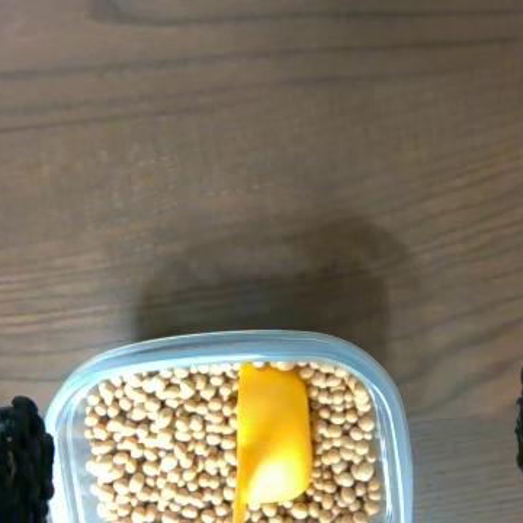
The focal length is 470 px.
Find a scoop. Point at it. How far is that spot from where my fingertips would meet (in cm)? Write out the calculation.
Where the fingertips would meet: pixel (265, 432), depth ≈ 9.5 cm
Scoop: pixel (275, 438), depth ≈ 20.6 cm
Ahead = object depth − fingertip depth = 20.6 − 9.5 = 11.1 cm
Right of the fingertips ≈ 0.4 cm
Down from the fingertips ≈ 4.3 cm
Distance = √(ahead² + right² + down²) = √(11.1² + 0.4² + 4.3²) = 11.9 cm
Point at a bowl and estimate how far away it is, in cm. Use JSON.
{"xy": [249, 346], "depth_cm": 20.7}
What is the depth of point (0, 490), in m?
0.08
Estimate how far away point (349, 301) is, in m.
0.27
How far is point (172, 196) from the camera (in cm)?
27.4
